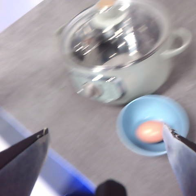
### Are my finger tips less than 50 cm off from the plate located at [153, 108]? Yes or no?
yes

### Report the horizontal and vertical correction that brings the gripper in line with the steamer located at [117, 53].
2.7 cm right / 0.0 cm up

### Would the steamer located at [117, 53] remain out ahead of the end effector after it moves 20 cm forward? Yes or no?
yes

